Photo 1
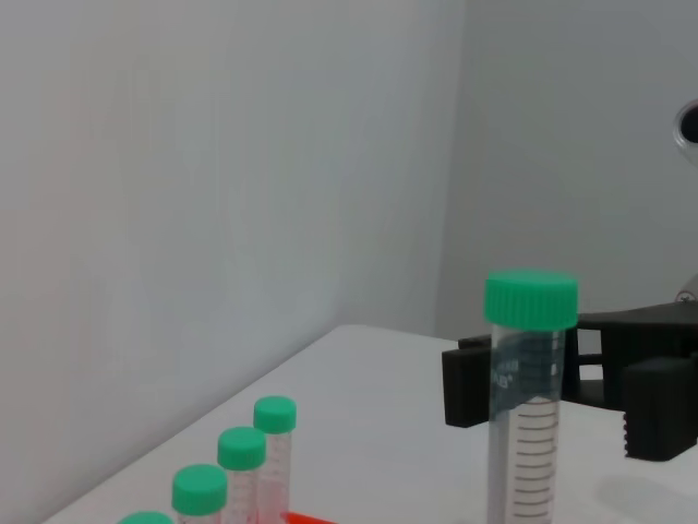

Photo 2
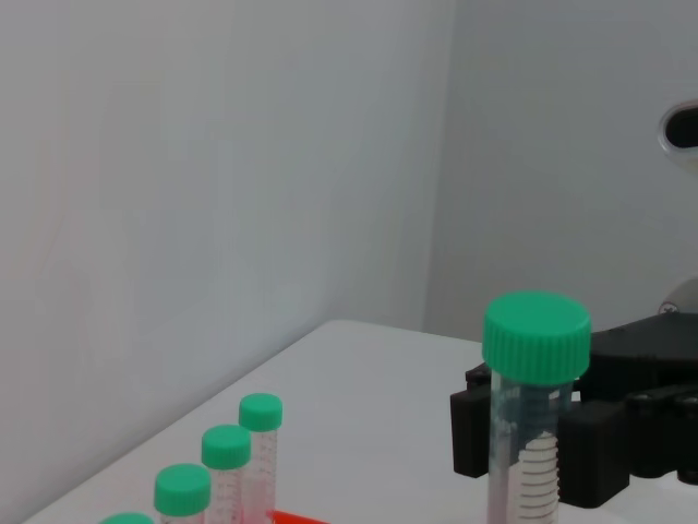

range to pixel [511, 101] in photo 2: 1135 mm
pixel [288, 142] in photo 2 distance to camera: 669 mm
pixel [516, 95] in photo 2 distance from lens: 1130 mm
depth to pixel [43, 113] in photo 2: 396 mm
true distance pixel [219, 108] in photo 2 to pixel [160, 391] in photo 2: 237 mm
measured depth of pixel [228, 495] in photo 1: 289 mm
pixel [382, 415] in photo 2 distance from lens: 579 mm
